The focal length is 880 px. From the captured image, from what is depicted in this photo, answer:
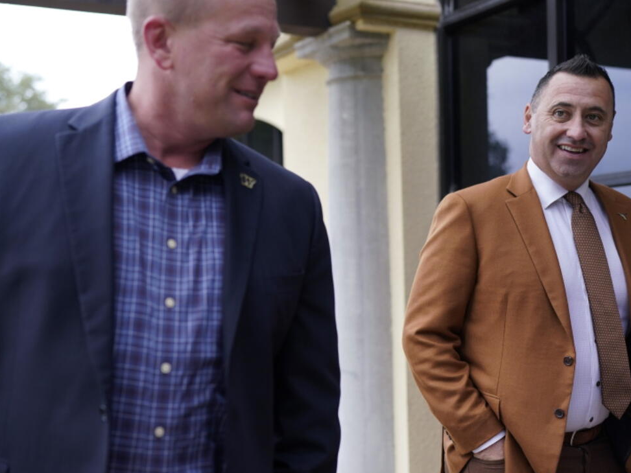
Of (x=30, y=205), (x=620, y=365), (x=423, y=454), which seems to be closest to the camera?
(x=30, y=205)

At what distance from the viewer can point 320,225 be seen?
206 centimetres

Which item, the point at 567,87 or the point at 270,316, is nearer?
the point at 270,316

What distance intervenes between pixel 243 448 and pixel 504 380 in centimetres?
114

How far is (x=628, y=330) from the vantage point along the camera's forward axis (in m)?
2.78

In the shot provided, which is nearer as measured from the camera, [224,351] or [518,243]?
[224,351]

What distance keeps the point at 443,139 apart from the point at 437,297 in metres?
2.54

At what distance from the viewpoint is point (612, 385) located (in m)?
2.64

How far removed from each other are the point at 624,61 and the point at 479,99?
3.53 ft

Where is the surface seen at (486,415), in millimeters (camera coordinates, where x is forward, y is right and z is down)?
(2653, 518, 543)

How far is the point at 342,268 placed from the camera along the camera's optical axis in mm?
5148

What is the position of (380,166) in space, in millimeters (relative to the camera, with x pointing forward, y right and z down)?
(5069, 376, -408)

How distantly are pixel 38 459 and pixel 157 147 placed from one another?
67 cm

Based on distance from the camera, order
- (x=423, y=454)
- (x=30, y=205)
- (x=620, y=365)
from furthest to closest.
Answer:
1. (x=423, y=454)
2. (x=620, y=365)
3. (x=30, y=205)

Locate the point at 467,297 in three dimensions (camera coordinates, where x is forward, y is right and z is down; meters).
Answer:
(2.77, 0.48, 0.19)

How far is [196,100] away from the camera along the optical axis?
175 cm

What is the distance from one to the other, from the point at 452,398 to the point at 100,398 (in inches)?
52.1

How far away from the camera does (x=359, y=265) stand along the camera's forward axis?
505 centimetres

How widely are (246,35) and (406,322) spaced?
1.38 m

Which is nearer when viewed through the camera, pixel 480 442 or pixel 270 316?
pixel 270 316

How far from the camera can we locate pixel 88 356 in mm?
1664

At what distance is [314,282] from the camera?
79.1 inches

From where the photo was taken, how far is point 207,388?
177cm
